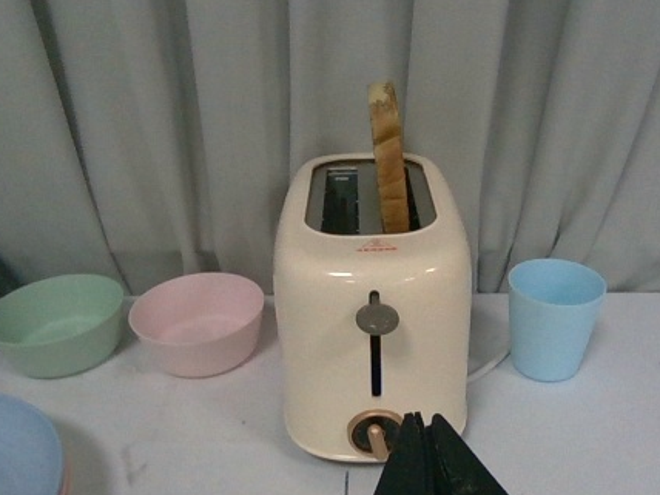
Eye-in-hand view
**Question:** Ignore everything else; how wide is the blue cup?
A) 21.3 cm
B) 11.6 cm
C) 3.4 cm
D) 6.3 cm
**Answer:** D

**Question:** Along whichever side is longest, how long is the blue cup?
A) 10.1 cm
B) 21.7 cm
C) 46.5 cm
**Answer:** A

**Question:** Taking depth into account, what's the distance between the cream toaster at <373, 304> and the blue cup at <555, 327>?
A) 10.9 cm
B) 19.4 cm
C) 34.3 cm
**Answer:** B

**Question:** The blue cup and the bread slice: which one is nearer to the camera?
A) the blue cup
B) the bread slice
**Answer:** B

